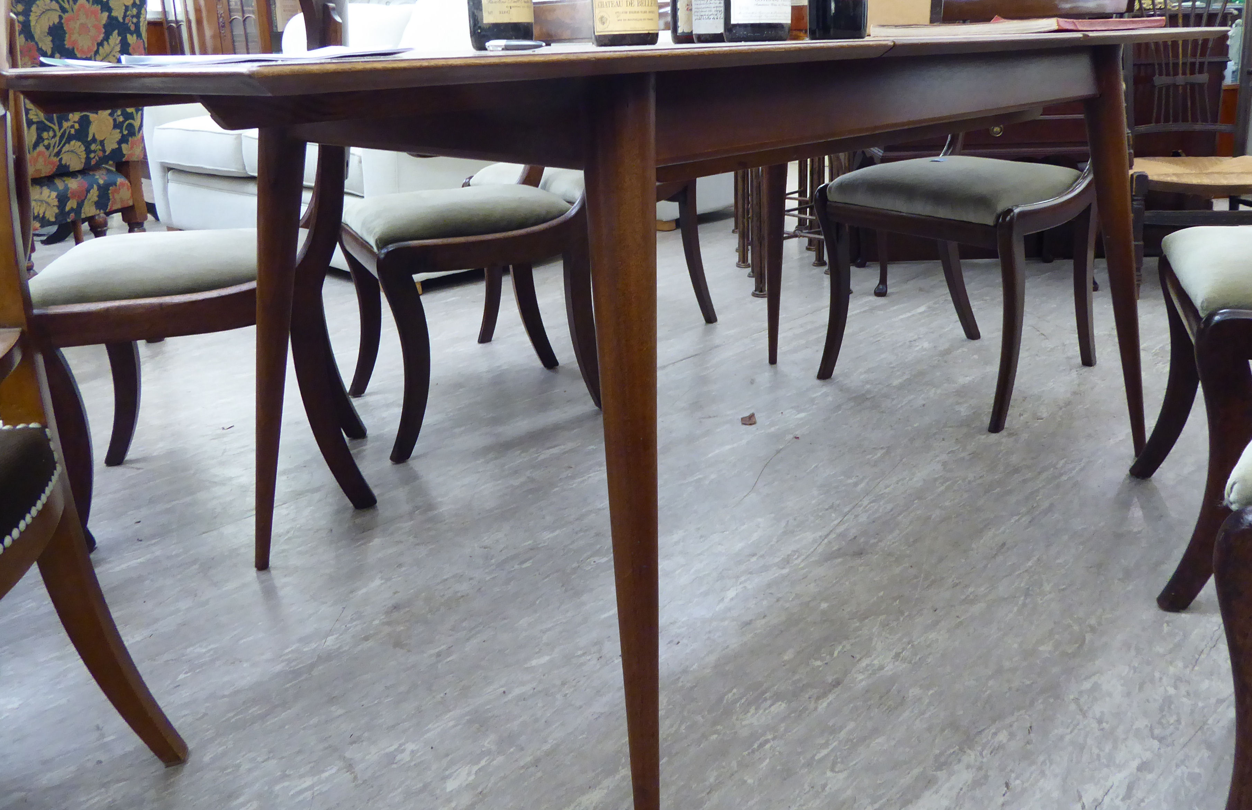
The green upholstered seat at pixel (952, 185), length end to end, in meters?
0.488 meters.
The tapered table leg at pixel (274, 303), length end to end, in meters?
0.678 meters.
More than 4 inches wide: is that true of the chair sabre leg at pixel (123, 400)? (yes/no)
No.
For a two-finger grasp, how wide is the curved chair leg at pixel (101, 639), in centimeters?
Somewhere near 5.3 centimeters.
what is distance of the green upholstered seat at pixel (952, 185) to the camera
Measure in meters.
Somewhere near 2.495 meters.
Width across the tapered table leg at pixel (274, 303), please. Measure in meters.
About 0.046 meters.
